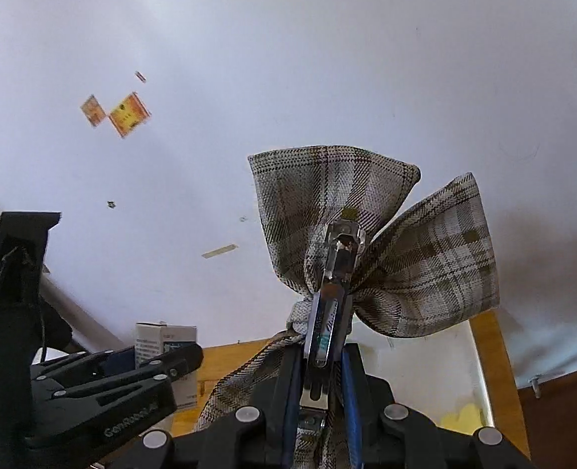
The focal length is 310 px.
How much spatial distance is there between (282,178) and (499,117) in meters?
0.331

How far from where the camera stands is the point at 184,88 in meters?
0.311

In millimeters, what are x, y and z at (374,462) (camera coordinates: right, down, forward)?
(20, 55, 57)

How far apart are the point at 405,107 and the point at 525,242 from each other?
0.309 metres

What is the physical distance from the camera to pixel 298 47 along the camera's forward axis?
278mm

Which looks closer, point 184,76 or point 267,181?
point 267,181

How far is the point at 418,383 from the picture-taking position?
353mm

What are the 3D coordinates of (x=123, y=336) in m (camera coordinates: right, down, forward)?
(-0.401, 0.231, 0.632)

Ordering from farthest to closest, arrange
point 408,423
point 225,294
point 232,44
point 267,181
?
point 225,294, point 232,44, point 267,181, point 408,423

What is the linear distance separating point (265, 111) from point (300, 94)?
43mm

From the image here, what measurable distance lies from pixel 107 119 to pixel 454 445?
1.469ft

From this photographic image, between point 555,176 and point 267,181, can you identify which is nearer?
point 267,181

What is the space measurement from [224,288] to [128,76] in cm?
35.6

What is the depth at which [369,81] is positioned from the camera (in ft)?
0.957

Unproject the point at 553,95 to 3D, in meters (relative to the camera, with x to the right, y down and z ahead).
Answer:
(0.322, -0.190, 0.248)

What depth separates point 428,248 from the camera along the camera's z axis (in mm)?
122

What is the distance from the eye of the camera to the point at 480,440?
0.053m

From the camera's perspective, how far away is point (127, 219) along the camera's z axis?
42.7cm

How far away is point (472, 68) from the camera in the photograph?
25.8 centimetres

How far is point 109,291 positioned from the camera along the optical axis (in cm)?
53.4

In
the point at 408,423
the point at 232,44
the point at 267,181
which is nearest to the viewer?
the point at 408,423

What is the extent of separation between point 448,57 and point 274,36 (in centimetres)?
18.3
